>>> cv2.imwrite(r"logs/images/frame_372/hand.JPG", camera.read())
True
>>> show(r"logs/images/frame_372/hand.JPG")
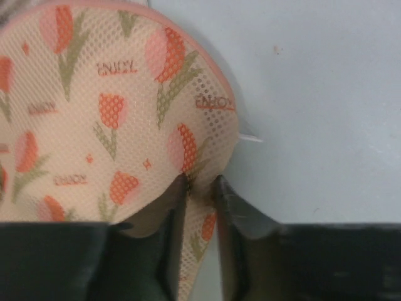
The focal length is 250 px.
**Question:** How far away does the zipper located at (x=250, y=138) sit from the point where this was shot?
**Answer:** approximately 6.3 in

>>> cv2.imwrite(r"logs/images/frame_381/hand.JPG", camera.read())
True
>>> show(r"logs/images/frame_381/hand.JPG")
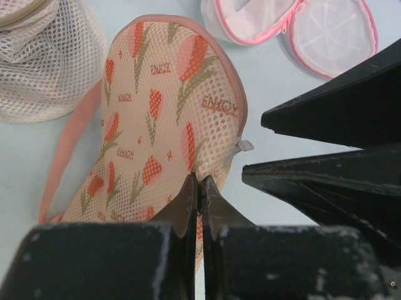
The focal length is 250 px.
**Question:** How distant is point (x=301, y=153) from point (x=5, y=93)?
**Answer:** approximately 14.6 in

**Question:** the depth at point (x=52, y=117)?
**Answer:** approximately 10.7 in

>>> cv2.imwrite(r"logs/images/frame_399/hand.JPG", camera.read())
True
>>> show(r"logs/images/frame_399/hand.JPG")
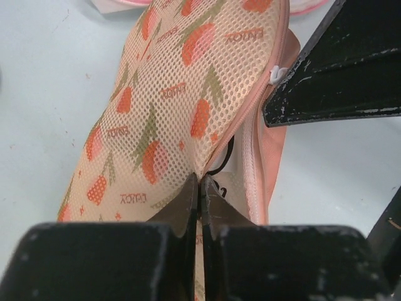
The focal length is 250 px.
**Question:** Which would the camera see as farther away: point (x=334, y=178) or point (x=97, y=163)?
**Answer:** point (x=334, y=178)

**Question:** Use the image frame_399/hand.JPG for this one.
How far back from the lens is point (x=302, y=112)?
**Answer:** approximately 4.7 in

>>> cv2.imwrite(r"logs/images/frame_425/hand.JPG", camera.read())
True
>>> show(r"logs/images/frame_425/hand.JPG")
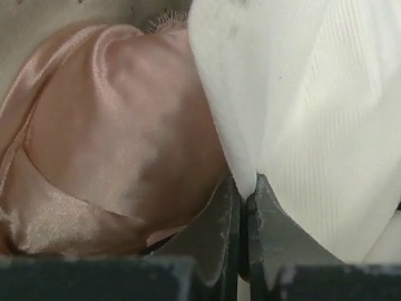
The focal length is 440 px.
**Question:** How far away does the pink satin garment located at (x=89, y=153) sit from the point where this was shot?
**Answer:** approximately 6.5 in

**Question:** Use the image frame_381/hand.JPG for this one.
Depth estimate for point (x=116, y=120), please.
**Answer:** approximately 8.5 in

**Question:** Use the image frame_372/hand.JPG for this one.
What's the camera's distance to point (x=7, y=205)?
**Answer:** approximately 6.8 in

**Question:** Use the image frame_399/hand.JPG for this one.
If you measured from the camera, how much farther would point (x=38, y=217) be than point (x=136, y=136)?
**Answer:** approximately 2.7 in

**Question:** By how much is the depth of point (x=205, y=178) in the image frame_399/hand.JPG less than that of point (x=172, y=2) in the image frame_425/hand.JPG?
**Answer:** 3.1 in

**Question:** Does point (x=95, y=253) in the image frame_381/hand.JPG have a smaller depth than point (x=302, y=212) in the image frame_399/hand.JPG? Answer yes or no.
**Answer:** yes

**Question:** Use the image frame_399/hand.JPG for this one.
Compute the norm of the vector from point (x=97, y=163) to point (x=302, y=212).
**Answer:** approximately 7.3 in

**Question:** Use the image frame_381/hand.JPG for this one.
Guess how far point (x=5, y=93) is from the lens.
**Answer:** approximately 9.7 in

